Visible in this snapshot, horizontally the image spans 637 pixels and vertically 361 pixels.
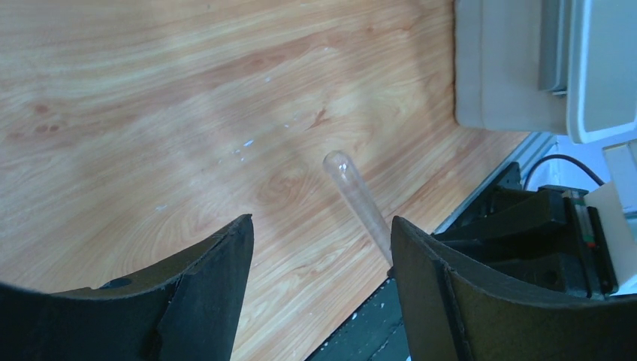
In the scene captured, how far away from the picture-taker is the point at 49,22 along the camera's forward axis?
0.18 metres

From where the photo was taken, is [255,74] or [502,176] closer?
[255,74]

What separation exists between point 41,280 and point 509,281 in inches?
9.30

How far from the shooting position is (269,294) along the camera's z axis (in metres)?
0.28

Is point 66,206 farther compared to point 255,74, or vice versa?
point 255,74

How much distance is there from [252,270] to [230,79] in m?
0.15

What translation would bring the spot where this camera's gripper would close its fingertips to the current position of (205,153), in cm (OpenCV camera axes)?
(-8.5, -4.0, 8.7)

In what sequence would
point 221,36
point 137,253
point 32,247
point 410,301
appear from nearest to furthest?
point 410,301 → point 32,247 → point 137,253 → point 221,36

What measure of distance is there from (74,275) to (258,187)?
0.13 m

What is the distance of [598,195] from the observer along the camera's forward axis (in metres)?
0.19

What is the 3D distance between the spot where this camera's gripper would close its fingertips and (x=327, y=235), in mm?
170

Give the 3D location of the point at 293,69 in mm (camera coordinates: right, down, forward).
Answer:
(-26, -97, 275)

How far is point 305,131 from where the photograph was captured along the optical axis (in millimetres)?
289

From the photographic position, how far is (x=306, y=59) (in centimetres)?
28.2

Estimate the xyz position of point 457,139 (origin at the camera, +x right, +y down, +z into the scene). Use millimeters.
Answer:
(182, -60, 444)

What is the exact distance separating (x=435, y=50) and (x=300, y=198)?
25.8 cm

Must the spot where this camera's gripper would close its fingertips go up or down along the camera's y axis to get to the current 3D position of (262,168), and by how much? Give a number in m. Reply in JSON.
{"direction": "up", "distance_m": 0.030}

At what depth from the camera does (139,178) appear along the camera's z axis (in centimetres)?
21.1

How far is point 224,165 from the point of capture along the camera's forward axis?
246 mm

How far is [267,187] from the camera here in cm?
27.1

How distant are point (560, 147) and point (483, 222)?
0.62 meters

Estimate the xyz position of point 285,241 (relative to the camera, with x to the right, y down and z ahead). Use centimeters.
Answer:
(-3.4, 5.1, 28.7)

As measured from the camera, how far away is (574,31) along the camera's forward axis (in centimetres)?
29.5

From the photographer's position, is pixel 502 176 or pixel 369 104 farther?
pixel 502 176

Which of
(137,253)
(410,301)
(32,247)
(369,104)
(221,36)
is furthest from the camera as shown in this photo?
(369,104)

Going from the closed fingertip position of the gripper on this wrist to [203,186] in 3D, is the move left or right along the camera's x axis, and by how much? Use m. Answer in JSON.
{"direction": "left", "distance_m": 0.087}

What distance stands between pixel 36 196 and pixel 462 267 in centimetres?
22.0
